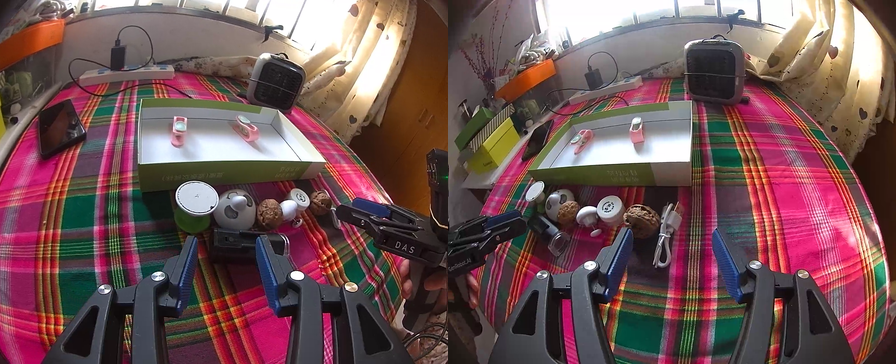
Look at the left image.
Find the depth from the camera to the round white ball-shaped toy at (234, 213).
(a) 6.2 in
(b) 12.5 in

a

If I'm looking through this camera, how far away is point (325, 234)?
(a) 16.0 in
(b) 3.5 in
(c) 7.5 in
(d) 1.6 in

c

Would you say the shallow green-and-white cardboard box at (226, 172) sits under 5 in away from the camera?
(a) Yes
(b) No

b

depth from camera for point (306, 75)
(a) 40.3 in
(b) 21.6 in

b

